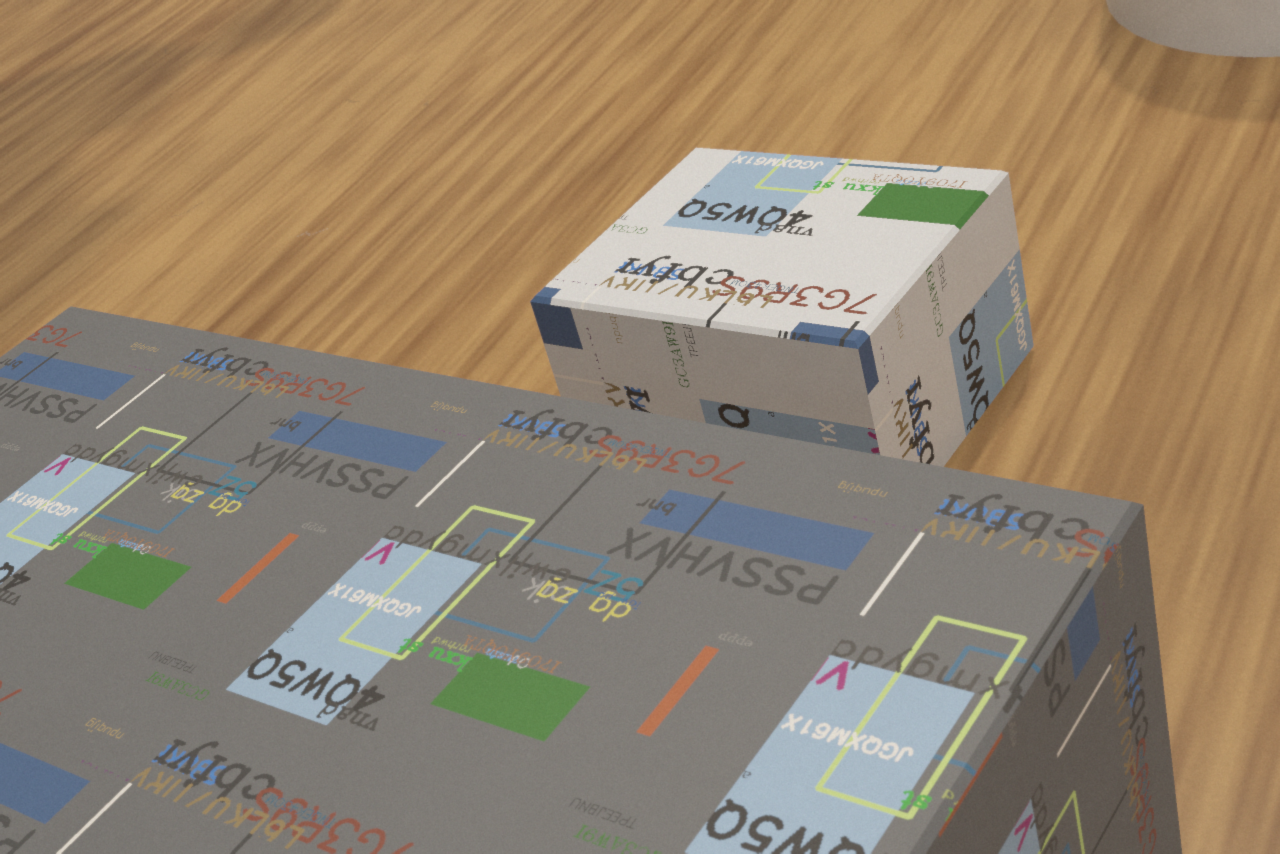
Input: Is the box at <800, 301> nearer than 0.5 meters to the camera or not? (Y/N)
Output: Y
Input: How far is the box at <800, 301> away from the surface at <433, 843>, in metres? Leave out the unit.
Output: 0.134
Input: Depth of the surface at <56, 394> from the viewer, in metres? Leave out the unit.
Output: 0.249
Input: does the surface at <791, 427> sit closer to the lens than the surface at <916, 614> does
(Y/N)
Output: N
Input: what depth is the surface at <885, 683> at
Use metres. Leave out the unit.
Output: 0.163
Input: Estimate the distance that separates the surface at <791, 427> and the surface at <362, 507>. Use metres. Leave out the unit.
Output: 0.091
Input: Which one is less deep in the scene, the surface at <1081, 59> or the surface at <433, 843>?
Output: surface at <433, 843>
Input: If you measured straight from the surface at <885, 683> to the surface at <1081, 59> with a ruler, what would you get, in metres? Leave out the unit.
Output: 0.269
